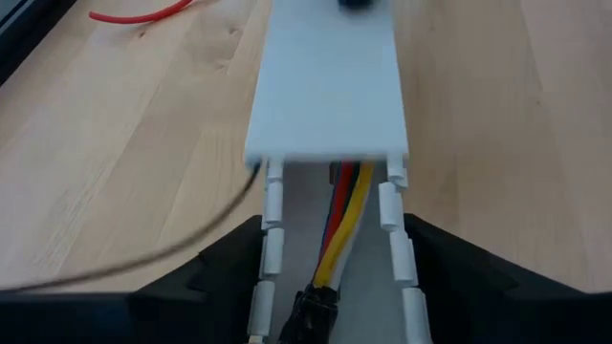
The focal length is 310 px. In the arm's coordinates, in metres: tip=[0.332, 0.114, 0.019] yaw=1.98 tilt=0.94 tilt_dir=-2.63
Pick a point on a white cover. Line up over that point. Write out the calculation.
White cover: pixel (325, 77)
Going straight down, the gripper lands at: (336, 228)
Offset right in the image ≈ 0.000 m
Offset up in the image ≈ 0.043 m
Image right, in the arm's axes = (cos(yaw), sin(yaw)) = (cos(1.98), sin(1.98)) = (-0.398, 0.917)
Image up, in the arm's axes = (-sin(yaw), cos(yaw)) = (-0.917, -0.398)
Move = offset right × image right + offset up × image up = 0.000 × (-0.398, 0.917) + 0.043 × (-0.917, -0.398) = (-0.039, -0.017) m
New position = tip + move = (0.332, 0.114) + (-0.039, -0.017) = (0.293, 0.097) m
Distance to move = √((-0.039)² + (-0.017)²) = 0.043 m
Already lined up (within 0.02 m)? 0.043 ≥ 0.02, so no
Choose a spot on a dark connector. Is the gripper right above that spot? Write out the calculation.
Dark connector: pixel (311, 311)
Going straight down, the gripper lands at: (336, 228)
Offset right in the image ≈ -0.009 m
Offset up in the image ≈ -0.028 m
Image right, in the arm's axes = (cos(yaw), sin(yaw)) = (cos(1.98), sin(1.98)) = (-0.398, 0.917)
Image up, in the arm's axes = (-sin(yaw), cos(yaw)) = (-0.917, -0.398)
Move = offset right × image right + offset up × image up = -0.009 × (-0.398, 0.917) + (-0.028) × (-0.917, -0.398) = (0.029, 0.003) m
New position = tip + move = (0.332, 0.114) + (0.029, 0.003) = (0.361, 0.117) m
Distance to move = √(0.029² + 0.003²) = 0.029 m
Lined up (within 0.02 m)? 0.029 ≥ 0.02, so no
